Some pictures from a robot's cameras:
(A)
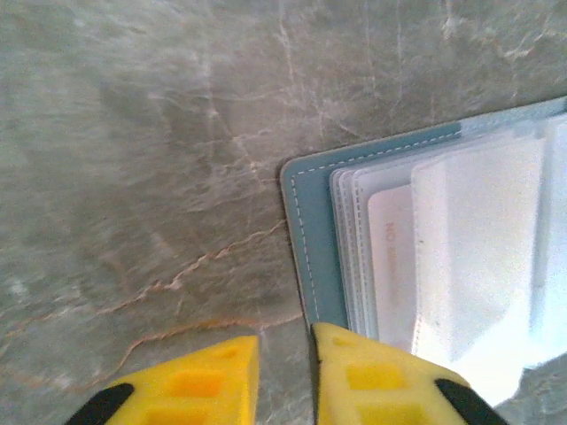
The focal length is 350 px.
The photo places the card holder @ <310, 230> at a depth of 10 cm.
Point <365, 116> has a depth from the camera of 10 cm.
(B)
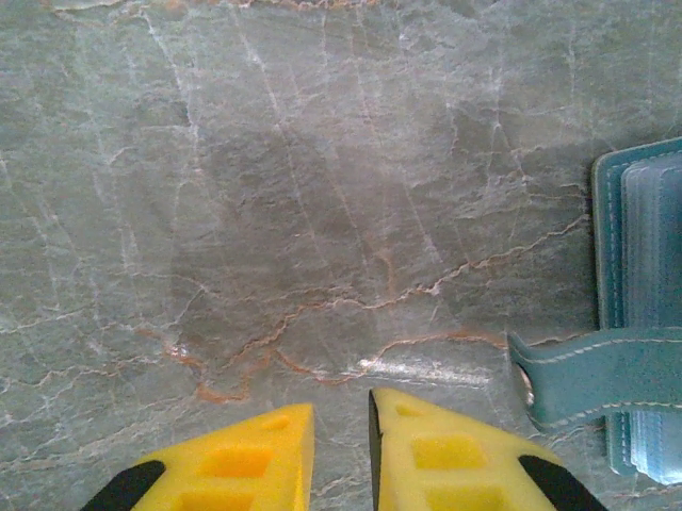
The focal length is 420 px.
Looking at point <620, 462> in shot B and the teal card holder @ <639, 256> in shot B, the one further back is point <620, 462> in shot B.
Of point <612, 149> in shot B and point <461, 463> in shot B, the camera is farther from point <612, 149> in shot B.
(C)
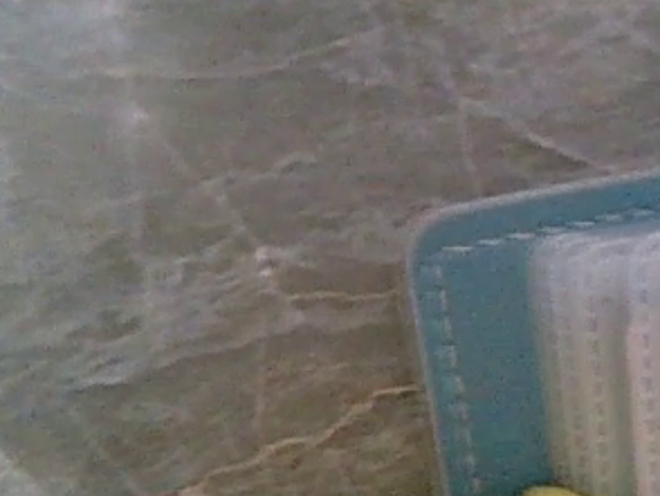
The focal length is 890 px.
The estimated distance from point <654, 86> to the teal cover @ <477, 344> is 3 cm.
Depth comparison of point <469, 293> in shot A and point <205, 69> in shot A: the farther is point <469, 293> in shot A.
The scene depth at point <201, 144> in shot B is 10 cm.
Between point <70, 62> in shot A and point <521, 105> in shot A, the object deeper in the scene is point <521, 105> in shot A.
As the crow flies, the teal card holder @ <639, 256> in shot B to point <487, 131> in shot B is 5 cm.
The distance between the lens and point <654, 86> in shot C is 8 cm.
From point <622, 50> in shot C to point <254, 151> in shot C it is 4 cm.
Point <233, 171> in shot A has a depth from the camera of 9 cm.
